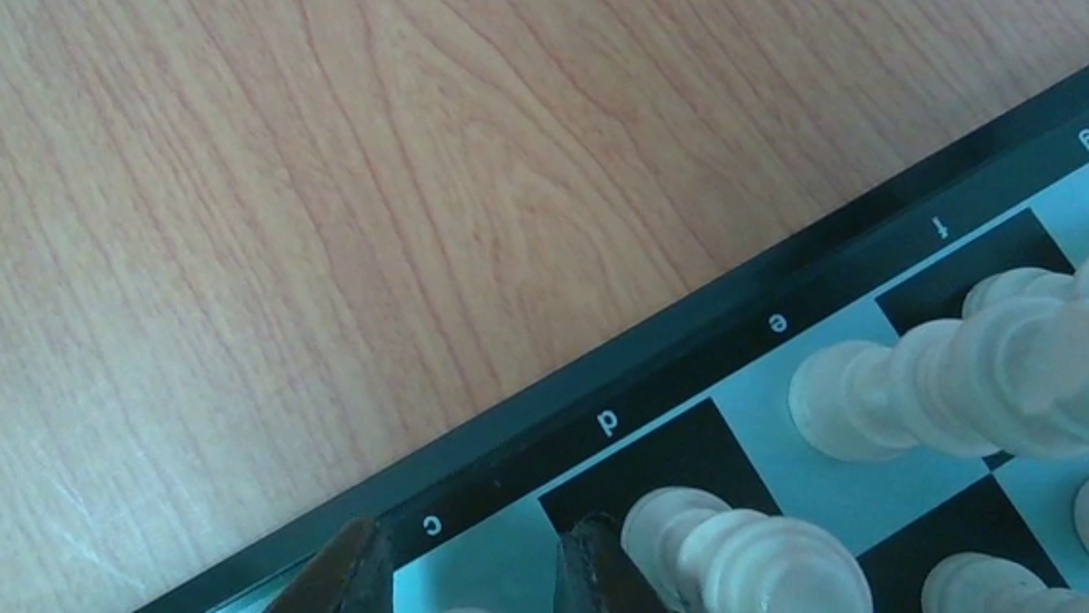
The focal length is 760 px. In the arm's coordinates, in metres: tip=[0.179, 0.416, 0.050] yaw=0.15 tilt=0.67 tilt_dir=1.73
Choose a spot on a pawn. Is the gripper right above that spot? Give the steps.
Pawn: at (770, 585)
Going straight down, the gripper lands at: (482, 550)
Error right in the picture ≈ 0.027 m
Error up in the picture ≈ 0.002 m
Picture right, in the arm's axes = (cos(yaw), sin(yaw)) = (cos(0.15), sin(0.15)) = (0.989, 0.149)
Picture up, in the arm's axes = (-sin(yaw), cos(yaw)) = (-0.149, 0.989)
Move = error right × picture right + error up × picture up = 0.027 × (0.989, 0.149) + 0.002 × (-0.149, 0.989) = (0.026, 0.006) m
New position = tip + move = (0.179, 0.416) + (0.026, 0.006) = (0.205, 0.422) m
Distance to move = √(0.026² + 0.006²) = 0.027 m
Lined up (within 0.02 m)? 0.027 ≥ 0.02, so no
